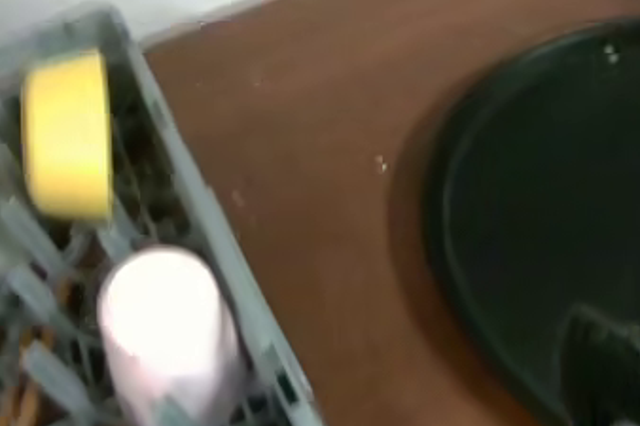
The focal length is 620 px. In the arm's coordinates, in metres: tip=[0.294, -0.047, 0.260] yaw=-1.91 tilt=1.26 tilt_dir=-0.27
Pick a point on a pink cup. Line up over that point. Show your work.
Pink cup: at (161, 330)
Going straight down, the gripper lands: below the image
Offset right in the image ≈ -0.079 m
Offset up in the image ≈ 0.088 m
Image right, in the arm's axes = (cos(yaw), sin(yaw)) = (cos(-1.91), sin(-1.91)) = (-0.333, -0.943)
Image up, in the arm's axes = (-sin(yaw), cos(yaw)) = (0.943, -0.333)
Move = offset right × image right + offset up × image up = -0.079 × (-0.333, -0.943) + 0.088 × (0.943, -0.333) = (0.109, 0.045) m
Target = tip + move = (0.294, -0.047) + (0.109, 0.045) = (0.403, -0.002) m
Distance to move = √(0.109² + 0.045²) = 0.118 m
Lined up already (within 0.02 m)? 0.118 ≥ 0.02, so no
